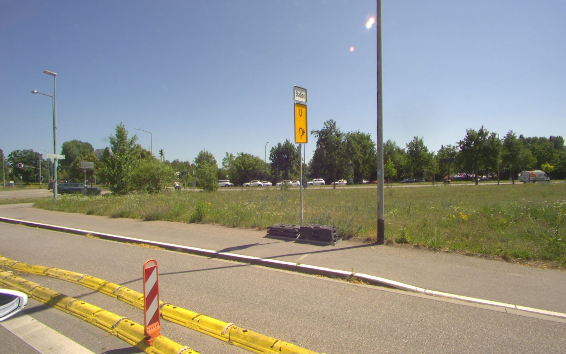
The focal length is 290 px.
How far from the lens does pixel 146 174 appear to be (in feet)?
84.8

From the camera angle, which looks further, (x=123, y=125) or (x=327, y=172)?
(x=327, y=172)

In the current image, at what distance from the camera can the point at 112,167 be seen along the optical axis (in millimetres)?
24177

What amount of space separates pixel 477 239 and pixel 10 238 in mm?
11888

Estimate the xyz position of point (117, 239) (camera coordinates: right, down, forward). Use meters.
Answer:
(-4.54, 1.50, 7.92)

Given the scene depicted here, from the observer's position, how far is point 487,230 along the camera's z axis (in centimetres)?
682

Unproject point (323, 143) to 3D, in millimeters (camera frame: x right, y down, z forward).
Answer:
(6392, -5932, 46211)

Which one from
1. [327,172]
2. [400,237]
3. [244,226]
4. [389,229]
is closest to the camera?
[400,237]

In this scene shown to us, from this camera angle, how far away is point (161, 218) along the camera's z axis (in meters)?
10.7

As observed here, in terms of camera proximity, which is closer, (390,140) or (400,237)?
(400,237)

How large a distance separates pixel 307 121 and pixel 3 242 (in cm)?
856

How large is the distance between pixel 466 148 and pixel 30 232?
6343 cm

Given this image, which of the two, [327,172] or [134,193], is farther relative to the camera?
[327,172]

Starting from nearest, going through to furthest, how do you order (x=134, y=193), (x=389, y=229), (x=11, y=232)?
(x=389, y=229)
(x=11, y=232)
(x=134, y=193)

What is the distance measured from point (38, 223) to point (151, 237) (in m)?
6.32

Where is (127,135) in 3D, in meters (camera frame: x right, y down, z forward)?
(-13.16, -3.78, 24.50)

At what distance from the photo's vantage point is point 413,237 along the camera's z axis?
21.8ft

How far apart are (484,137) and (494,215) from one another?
173 feet

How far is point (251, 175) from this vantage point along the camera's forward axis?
7529 centimetres

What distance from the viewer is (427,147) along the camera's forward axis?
7988 cm

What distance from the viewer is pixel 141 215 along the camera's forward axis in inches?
454

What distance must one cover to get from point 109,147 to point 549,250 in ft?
88.7

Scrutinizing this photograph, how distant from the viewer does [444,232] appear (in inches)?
285
